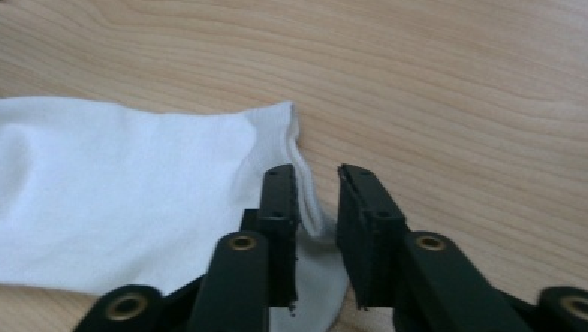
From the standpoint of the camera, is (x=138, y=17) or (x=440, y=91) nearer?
(x=440, y=91)

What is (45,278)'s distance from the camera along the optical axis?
98mm

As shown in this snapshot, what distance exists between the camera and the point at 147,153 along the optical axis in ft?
0.388

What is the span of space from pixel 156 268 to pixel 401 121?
0.356 ft

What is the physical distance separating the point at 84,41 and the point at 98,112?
71mm

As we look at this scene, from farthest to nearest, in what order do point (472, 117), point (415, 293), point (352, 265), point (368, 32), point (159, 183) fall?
point (368, 32), point (472, 117), point (159, 183), point (352, 265), point (415, 293)

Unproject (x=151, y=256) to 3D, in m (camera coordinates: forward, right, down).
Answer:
(0.092, -0.041, 0.026)

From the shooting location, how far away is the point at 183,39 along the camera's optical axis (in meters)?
0.173

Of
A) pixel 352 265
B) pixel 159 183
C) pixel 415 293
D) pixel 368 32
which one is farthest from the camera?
pixel 368 32

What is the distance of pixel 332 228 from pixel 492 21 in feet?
0.487

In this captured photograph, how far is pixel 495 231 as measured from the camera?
114 mm

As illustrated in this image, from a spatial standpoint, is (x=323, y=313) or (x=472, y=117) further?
(x=472, y=117)

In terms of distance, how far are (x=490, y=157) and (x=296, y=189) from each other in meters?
0.084

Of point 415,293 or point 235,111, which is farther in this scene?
point 235,111

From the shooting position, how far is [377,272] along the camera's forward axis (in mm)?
72

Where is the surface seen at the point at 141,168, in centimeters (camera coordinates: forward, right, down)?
(11.3, -5.4, 0.1)

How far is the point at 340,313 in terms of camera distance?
0.087 m

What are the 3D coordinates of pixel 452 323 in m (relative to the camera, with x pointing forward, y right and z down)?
(0.048, 0.024, 0.023)

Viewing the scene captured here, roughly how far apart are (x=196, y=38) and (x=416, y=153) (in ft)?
0.414

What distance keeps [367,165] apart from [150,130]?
0.285ft

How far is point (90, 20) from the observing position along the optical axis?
185 millimetres

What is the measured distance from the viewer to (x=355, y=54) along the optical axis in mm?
161

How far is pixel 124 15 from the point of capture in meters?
0.186
